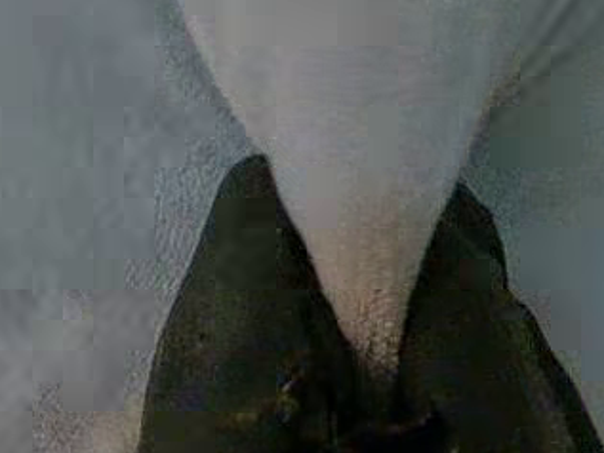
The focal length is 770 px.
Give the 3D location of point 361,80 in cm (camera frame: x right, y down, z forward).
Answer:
(0.5, -1.3, 6.8)

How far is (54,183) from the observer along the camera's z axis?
9.6cm

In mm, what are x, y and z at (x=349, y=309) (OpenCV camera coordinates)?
(4, 7, 67)

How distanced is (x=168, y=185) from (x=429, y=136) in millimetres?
37

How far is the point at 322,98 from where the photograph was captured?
0.224 ft

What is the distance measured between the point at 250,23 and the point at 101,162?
1.19 inches

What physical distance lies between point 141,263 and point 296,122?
3.3cm

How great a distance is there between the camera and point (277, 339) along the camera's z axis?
62 millimetres

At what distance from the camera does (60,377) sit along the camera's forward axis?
8.8 cm

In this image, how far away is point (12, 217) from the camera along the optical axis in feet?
0.308

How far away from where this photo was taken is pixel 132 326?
92mm

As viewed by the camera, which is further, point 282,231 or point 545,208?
point 545,208

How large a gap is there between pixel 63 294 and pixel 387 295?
4.3cm

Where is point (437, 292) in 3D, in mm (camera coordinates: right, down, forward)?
(11, 5, 66)

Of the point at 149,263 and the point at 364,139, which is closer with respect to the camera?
the point at 364,139

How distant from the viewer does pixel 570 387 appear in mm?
67

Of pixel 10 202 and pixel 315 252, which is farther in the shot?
pixel 10 202

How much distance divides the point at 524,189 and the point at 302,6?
0.047 m

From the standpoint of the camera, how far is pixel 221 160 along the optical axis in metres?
0.089

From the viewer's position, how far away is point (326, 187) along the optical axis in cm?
6.8
